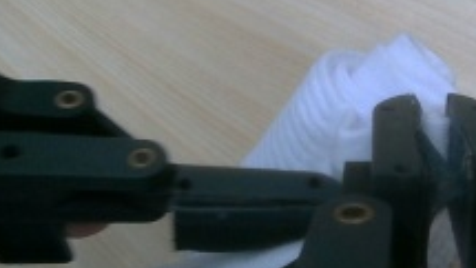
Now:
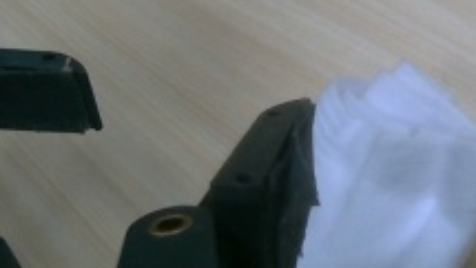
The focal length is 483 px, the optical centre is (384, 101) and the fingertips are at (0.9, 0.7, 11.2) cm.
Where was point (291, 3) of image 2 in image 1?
out of view
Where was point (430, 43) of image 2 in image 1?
[414, 12]
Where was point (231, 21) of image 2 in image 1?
[213, 7]
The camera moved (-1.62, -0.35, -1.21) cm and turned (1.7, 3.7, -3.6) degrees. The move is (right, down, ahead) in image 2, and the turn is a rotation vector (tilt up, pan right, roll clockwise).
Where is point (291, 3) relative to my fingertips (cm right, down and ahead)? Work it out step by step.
In image 1: out of view, so can't triangulate
Estimated depth: about 21.1 cm
Right of the camera = (x - centre x) * depth / focal length = (291 - 384) * 21.1 / 483 = -4.1 cm
Down from the camera = (y - centre y) * depth / focal length = (3 - 101) * 21.1 / 483 = -4.3 cm
Offset = (right, down, depth) - fingertips = (-4.1, -4.3, 21.1) - (0.9, 0.7, 11.2) = (-5.0, -5.0, 9.9) cm
Is that point where the fingertips would close? no
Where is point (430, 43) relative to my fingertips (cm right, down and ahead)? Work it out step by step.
In image 1: (414, 12)
Lens distortion: small
Corrected for the turn = (414, 12) rotated by (-1.7, -3.7, 3.6) degrees = (388, 28)
Parallax in x = 388 - 430 = -42 px
Pixels from centre = 388 - 384 = 4 px
Depth = (focal length * move right - pixels from centre * move ahead) / parallax = (483 * (-1.62) - 4 * (-1.21)) / (-42) = (-782.46 - (-4.84)) / (-42) = -777.62 / (-42) = 18.5 cm
Right of the camera = (x - centre x) * depth / focal length = (430 - 384) * 18.5 / 483 = 1.8 cm
Down from the camera = (y - centre y) * depth / focal length = (43 - 101) * 18.5 / 483 = -2.2 cm
Offset = (right, down, depth) - fingertips = (1.8, -2.2, 18.5) - (0.9, 0.7, 11.2) = (0.9, -2.9, 7.3) cm
Is that point where the fingertips would close? no
